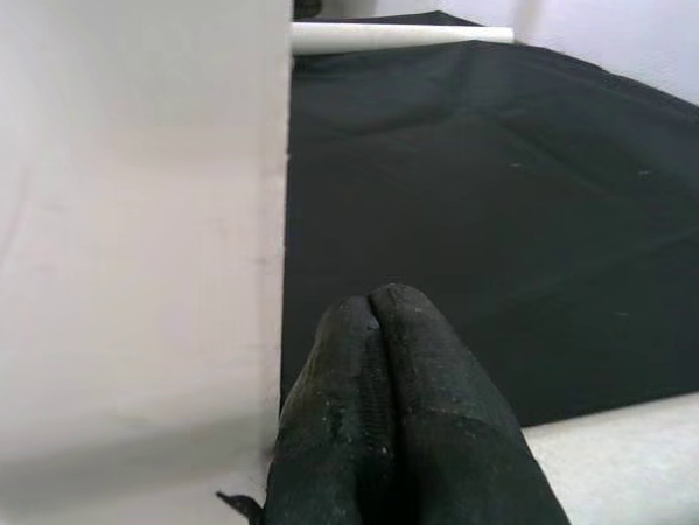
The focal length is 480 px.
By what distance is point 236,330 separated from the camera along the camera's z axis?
0.217ft

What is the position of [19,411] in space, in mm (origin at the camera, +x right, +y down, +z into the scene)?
(-47, 21, 67)

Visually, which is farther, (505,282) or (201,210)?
(505,282)

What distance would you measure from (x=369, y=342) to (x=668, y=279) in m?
0.294

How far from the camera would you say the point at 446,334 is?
7.4 centimetres

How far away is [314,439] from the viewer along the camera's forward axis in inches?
2.39

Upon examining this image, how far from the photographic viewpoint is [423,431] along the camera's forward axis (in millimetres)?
60

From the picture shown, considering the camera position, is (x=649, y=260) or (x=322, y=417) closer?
(x=322, y=417)

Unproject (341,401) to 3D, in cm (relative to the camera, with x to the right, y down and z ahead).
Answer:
(-0.1, 1.9, 6.4)

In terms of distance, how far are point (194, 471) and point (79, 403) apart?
21mm

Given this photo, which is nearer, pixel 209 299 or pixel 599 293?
pixel 209 299

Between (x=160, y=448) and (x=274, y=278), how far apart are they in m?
0.035

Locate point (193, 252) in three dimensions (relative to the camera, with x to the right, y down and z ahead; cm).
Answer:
(-2.1, -0.1, 6.2)

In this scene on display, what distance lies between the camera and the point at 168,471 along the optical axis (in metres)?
0.077

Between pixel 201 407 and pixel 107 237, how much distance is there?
29mm

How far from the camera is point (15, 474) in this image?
0.072 m

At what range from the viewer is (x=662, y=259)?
1.017ft

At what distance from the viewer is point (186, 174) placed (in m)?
0.059

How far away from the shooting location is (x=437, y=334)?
7.3cm

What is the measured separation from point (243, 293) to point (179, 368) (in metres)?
0.015
